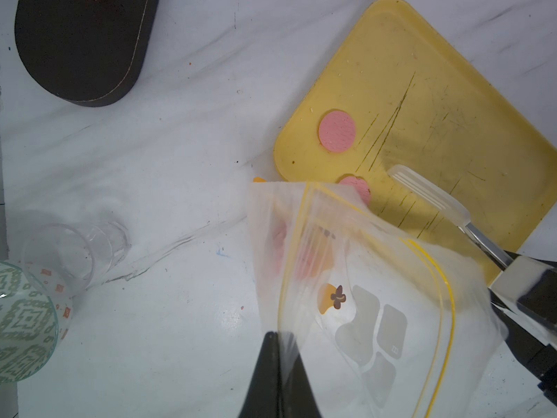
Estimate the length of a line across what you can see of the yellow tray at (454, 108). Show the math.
Actual size ~ 31.2 cm
Opposite edges: (321, 74), (537, 225)
Size in the image = sqrt((537 - 321)**2 + (225 - 74)**2) = 264 px
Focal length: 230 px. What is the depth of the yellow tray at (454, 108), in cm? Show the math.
Depth = focal length * actual size / size in the image = 230 * 31.2 / 264 = 27.2 cm
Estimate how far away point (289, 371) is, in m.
0.07
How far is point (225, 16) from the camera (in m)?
0.25
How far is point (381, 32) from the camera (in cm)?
25.9
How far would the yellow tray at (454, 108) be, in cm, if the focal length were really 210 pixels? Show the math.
Depth = focal length * actual size / size in the image = 210 * 31.2 / 264 = 24.8 cm
